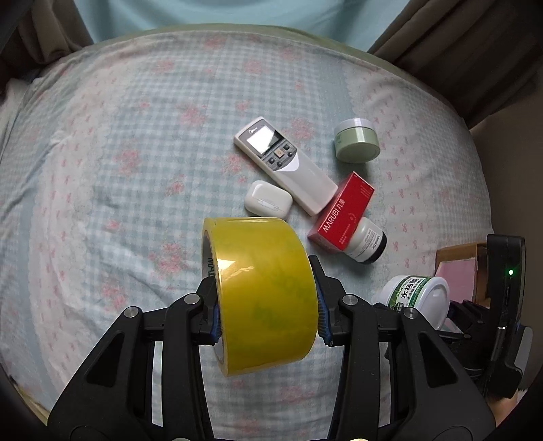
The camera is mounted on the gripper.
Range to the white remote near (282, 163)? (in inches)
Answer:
11 in
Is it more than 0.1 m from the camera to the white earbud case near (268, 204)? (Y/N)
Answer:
Y
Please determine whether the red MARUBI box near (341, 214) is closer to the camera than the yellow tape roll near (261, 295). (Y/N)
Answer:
N
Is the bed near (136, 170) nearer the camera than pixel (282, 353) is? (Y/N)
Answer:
N
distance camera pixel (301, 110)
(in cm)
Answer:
32 cm
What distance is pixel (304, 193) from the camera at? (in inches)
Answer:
11 in
